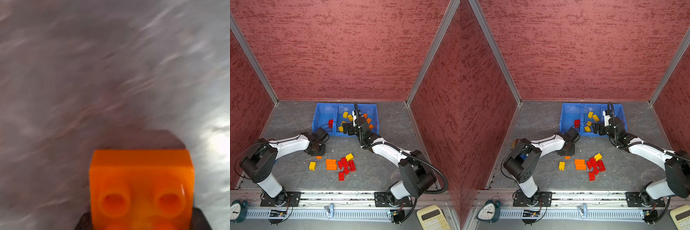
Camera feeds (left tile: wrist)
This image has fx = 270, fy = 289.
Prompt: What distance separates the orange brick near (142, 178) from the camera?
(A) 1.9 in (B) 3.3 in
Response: (B) 3.3 in

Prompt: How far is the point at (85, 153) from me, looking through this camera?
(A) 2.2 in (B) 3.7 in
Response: (B) 3.7 in

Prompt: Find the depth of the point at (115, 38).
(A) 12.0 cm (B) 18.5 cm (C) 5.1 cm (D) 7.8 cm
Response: (D) 7.8 cm

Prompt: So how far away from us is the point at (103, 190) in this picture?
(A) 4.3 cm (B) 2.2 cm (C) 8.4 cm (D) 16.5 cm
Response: (C) 8.4 cm

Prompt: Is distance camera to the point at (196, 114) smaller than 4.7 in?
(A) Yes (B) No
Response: (A) Yes

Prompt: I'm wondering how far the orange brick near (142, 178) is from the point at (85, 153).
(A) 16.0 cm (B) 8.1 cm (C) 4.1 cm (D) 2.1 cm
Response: (D) 2.1 cm

